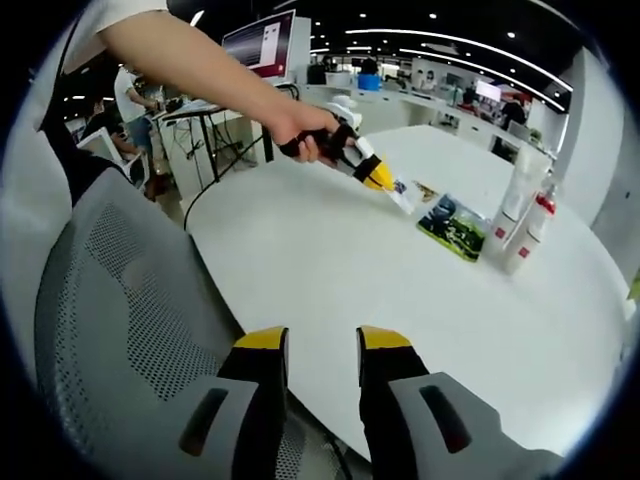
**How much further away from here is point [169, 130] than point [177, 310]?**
about 100.8 centimetres

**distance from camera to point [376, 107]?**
about 237.6 centimetres

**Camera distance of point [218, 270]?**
about 25.3 centimetres

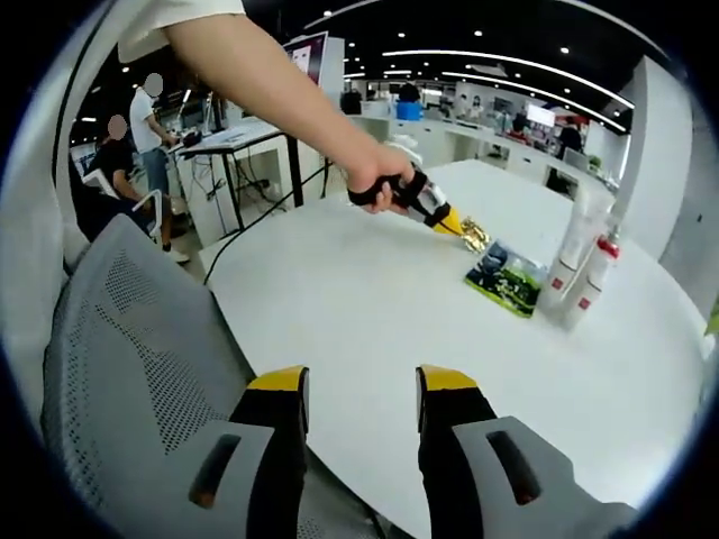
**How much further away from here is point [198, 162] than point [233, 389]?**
about 105.7 centimetres

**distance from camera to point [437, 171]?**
about 75.1 centimetres

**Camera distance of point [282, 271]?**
about 33.6 centimetres

